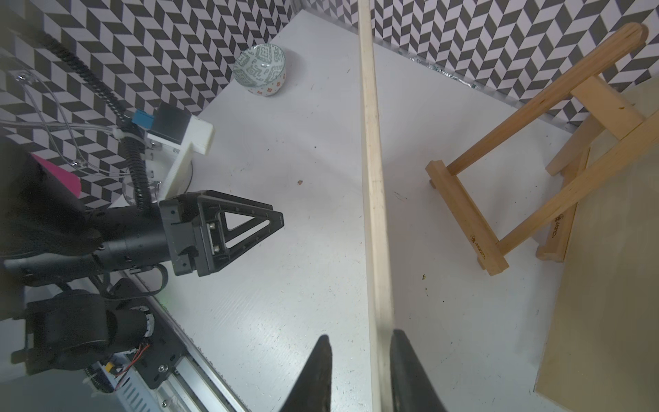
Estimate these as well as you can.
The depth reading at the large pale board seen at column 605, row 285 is 26.8 centimeters.
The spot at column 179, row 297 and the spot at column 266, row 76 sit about 48.5 centimeters from each other.
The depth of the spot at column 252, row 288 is 41.4 centimeters.
